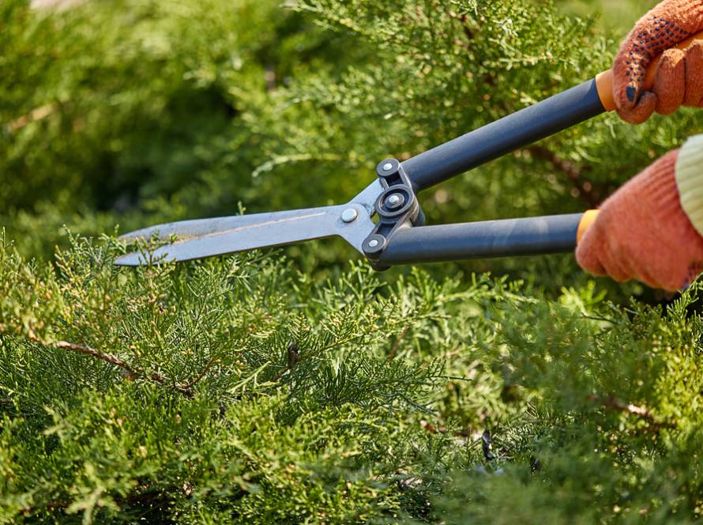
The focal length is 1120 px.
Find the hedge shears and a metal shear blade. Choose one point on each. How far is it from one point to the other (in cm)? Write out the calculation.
Hedge shears: at (404, 199), depth ≈ 101.2 cm
Metal shear blade: at (257, 232), depth ≈ 106.7 cm
Difference in the image plane ≈ 13.9 cm
Depth difference = 106.7 − 101.2 = 5.5 cm
Straight-line distance = √(difference in the image plane² + depth difference²) = √(13.9² + 5.5²) = 14.9 cm
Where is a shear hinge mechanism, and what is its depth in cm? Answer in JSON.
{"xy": [392, 210], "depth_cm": 101.2}
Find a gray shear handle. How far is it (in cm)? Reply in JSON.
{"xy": [486, 239], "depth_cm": 91.5}
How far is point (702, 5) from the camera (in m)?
1.038
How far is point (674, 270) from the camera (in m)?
0.848
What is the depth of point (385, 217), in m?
1.009
